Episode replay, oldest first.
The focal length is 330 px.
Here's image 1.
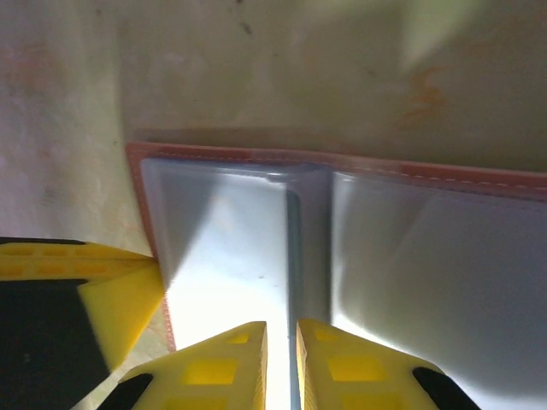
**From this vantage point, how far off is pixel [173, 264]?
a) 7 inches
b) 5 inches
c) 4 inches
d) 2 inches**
b

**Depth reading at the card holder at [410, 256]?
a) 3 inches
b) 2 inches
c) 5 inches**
a

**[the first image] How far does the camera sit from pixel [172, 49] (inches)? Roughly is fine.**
4 inches.

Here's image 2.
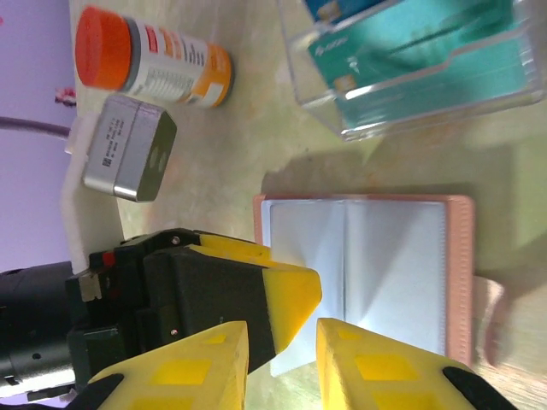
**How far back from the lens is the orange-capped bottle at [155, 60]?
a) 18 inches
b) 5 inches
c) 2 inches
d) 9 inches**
d

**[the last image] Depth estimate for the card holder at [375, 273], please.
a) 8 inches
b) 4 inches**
a

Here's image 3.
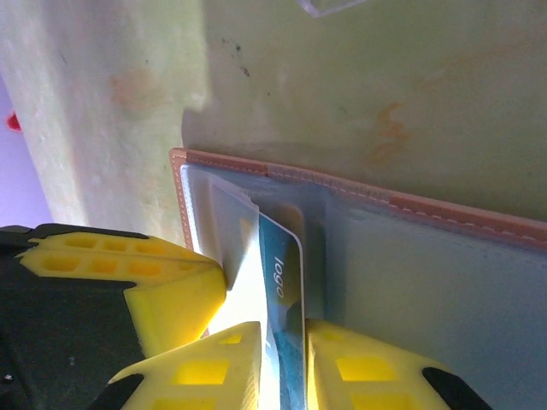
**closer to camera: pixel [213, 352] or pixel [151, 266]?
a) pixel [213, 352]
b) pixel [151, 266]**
a

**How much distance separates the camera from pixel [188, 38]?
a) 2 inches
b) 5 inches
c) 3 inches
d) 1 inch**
b

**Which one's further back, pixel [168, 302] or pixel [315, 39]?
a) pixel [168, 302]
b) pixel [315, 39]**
a

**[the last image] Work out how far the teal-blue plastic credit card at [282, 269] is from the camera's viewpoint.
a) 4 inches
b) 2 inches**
a

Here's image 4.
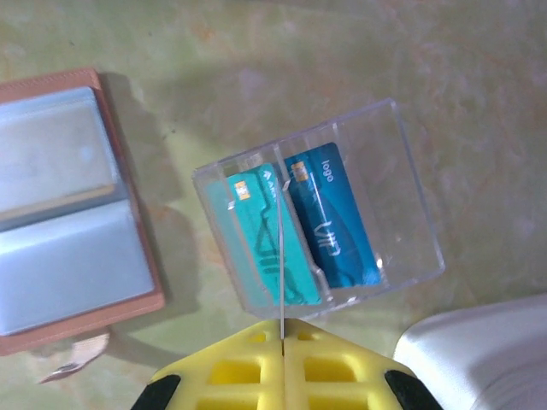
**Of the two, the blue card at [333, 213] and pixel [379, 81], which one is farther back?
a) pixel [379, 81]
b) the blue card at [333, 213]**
a

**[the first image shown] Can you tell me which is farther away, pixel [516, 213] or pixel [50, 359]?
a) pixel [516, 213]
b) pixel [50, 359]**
b

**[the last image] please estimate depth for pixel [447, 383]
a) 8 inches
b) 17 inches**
a

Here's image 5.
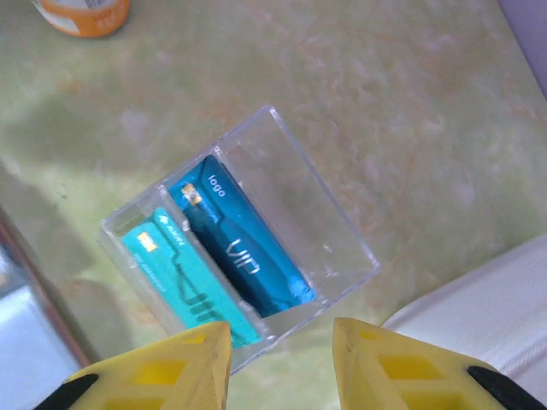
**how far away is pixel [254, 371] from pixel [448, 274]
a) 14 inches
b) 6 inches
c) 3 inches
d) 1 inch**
b

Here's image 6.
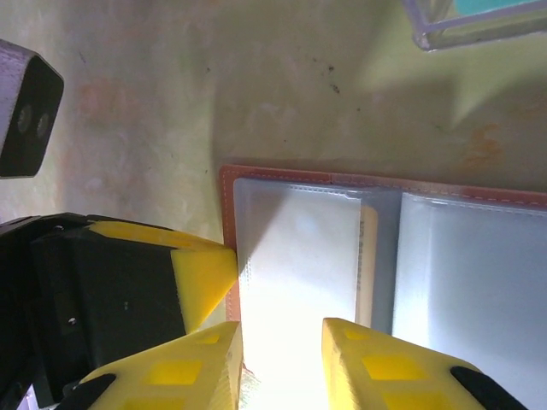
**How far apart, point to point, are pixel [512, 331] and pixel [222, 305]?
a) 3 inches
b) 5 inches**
b

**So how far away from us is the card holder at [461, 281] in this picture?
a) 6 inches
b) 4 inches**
b

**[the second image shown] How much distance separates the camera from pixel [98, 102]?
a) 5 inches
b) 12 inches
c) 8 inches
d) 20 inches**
d

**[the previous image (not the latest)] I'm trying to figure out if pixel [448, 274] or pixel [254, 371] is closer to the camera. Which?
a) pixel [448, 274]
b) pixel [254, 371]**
b

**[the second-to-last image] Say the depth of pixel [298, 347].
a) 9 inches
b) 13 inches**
a

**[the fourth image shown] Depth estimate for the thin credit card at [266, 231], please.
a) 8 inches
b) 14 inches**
a

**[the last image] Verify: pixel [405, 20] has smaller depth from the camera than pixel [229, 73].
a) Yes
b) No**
a

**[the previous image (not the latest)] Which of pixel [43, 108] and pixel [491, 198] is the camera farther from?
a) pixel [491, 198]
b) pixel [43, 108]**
a

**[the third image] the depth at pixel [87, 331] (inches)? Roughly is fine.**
4 inches.

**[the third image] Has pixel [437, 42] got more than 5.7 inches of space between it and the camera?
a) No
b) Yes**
a

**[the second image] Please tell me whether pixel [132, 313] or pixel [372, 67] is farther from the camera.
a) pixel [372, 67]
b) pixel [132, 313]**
a

